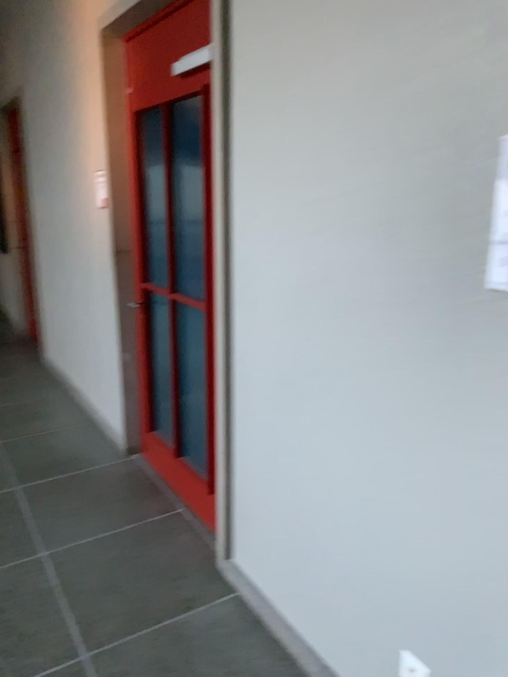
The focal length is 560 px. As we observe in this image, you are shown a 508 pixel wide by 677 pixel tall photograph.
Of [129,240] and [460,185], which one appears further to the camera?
[129,240]

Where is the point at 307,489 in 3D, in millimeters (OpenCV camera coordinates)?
(184, 538, 1897)

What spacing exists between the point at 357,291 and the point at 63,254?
3.64 metres

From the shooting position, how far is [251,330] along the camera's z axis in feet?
6.80

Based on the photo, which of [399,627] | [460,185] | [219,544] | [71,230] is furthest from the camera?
[71,230]

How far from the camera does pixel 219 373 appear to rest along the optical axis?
225 centimetres

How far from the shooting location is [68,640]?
203 cm

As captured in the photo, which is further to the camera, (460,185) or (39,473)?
(39,473)

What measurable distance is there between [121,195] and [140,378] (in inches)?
42.9

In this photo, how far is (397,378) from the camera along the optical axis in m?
1.46

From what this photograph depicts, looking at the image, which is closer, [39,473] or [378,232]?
[378,232]

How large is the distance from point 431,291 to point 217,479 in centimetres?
138

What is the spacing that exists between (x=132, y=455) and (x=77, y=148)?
2.21 metres

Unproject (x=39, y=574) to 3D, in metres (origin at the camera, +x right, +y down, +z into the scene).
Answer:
(-0.91, 1.03, 2.38)

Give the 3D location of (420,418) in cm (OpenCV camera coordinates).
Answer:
(42, 22, 140)

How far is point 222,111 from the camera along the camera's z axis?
2000mm

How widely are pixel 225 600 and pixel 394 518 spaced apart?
1019mm

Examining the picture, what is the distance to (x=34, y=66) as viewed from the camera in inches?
173

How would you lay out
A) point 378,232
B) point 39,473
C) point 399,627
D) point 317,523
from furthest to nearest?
point 39,473
point 317,523
point 399,627
point 378,232

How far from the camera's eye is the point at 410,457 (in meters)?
1.45

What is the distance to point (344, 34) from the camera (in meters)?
1.46

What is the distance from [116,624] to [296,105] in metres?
1.94

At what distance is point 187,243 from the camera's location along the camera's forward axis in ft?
9.18
